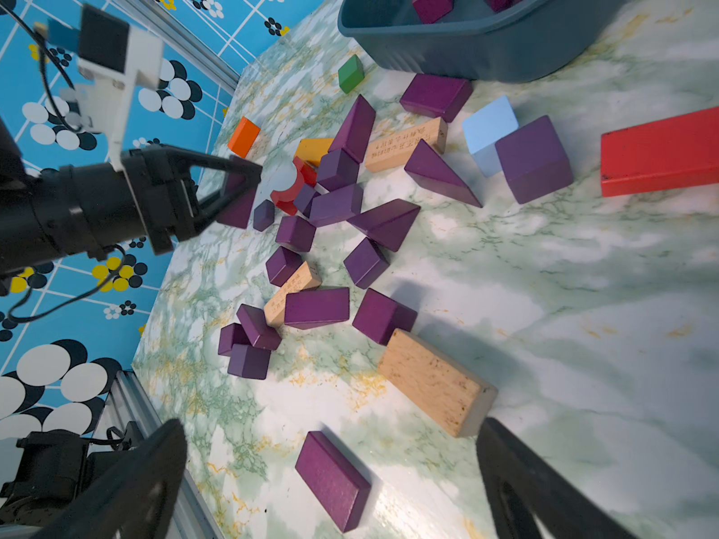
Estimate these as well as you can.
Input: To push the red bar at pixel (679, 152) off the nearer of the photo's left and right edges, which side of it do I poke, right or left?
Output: left
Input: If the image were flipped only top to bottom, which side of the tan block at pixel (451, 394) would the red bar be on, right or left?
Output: right
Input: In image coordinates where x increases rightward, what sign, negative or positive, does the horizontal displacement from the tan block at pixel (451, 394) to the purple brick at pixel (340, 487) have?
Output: negative
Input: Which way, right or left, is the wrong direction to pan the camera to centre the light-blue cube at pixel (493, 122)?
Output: left
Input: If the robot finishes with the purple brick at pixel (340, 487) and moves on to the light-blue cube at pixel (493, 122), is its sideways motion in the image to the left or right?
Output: right
